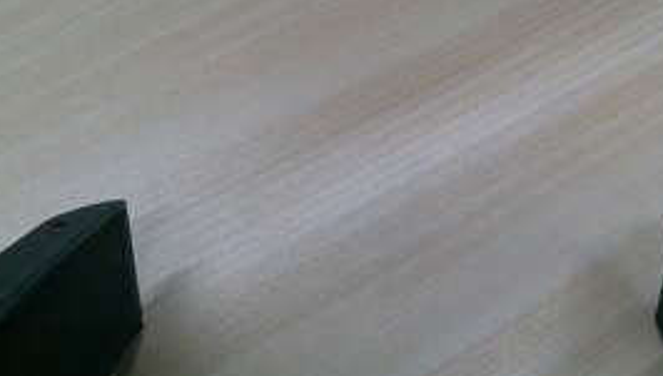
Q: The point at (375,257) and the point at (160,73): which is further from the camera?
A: the point at (160,73)
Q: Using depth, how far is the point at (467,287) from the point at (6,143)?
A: 10.1 cm
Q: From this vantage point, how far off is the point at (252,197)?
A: 11.1 cm
